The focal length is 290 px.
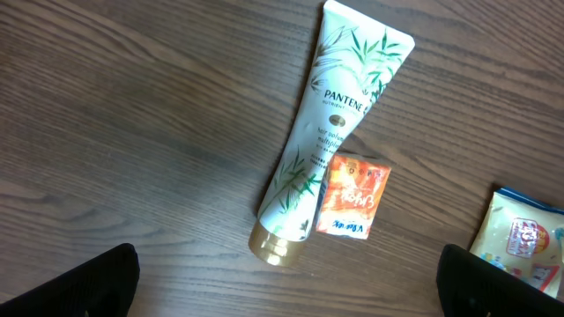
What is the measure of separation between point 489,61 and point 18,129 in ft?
1.346

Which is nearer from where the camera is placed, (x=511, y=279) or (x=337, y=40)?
(x=511, y=279)

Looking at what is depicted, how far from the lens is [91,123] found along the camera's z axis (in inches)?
9.36

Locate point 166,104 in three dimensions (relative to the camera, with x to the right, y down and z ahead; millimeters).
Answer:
(-97, -46, 239)

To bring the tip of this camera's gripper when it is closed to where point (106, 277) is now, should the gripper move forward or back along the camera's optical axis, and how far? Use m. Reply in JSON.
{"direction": "back", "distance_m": 0.022}

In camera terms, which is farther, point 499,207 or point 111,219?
point 499,207

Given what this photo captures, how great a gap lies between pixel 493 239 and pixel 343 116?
0.790ft

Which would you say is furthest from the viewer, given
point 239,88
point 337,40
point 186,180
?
point 186,180

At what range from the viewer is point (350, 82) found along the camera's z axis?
0.690 ft

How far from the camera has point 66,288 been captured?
6.4 centimetres

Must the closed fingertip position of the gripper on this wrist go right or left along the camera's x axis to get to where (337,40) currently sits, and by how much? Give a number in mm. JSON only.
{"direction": "right", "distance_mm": 41}

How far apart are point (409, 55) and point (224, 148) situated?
0.595ft

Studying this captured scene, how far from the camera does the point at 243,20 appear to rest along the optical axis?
0.225 metres

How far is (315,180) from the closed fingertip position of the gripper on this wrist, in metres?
0.123

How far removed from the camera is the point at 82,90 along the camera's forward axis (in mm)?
229

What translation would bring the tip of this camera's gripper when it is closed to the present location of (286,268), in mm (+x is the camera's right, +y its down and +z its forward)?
(5, 83, 210)

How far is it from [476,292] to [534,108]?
295 mm

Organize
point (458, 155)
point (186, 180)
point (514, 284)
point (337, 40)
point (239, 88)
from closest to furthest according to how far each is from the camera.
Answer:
point (514, 284) → point (337, 40) → point (239, 88) → point (186, 180) → point (458, 155)

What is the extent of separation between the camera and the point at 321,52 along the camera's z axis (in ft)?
0.719

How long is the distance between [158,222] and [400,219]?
0.245 meters

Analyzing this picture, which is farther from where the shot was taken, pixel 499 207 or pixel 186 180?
pixel 499 207

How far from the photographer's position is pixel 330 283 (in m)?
0.318

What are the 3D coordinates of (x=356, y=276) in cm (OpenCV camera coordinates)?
(8.2, 13.2, 31.9)

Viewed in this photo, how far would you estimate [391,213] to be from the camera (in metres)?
0.297

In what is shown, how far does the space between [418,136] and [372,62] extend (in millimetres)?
99

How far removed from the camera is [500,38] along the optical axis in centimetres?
25.1

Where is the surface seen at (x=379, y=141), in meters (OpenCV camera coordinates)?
(0.091, -0.017, 0.270)
